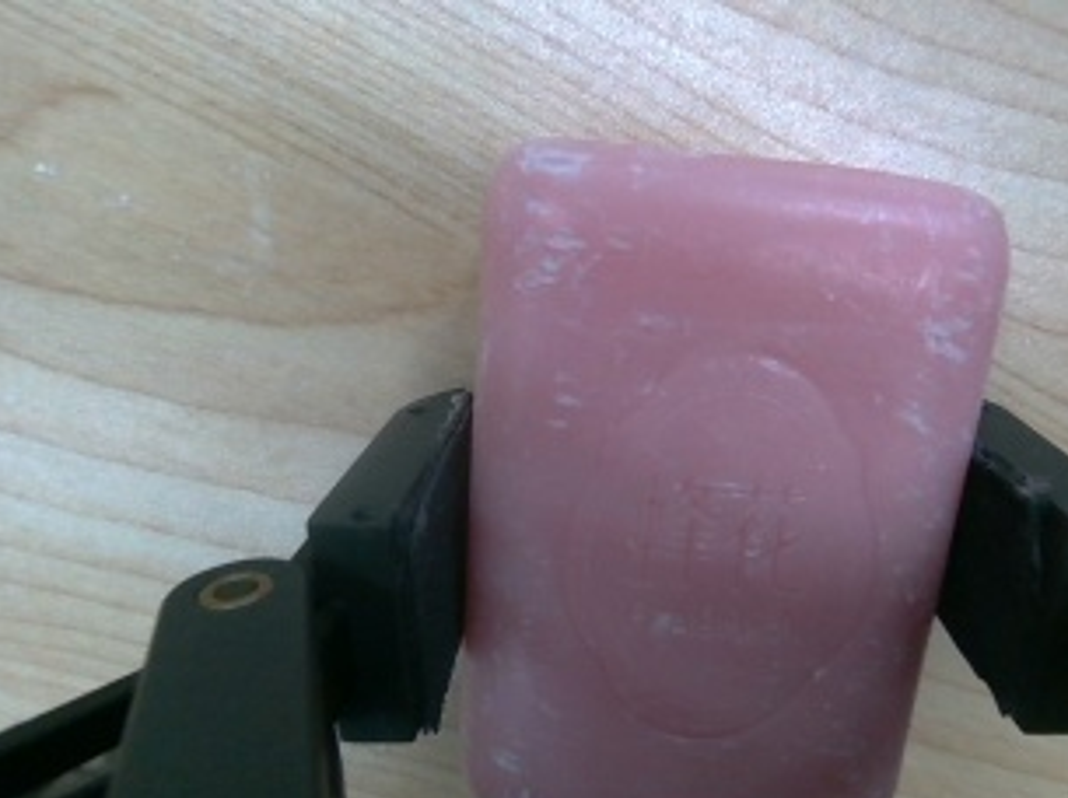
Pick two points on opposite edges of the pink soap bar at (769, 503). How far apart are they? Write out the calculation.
Actual size ≈ 4.7 cm
Opposite edges: (469, 472), (950, 523)
Apparent size = sqrt((950 - 469)^2 + (523 - 472)^2) = 484 px
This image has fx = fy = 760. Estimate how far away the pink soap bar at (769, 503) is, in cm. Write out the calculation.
Distance from the camera = focal length * actual size / apparent size = 760 * 4.7 / 484 = 7.4 cm
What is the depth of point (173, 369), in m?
0.098
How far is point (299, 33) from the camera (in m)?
0.089
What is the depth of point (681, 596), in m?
0.073
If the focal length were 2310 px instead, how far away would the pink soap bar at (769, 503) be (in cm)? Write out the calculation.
Distance from the camera = focal length * actual size / apparent size = 2310 * 4.7 / 484 = 22.4 cm
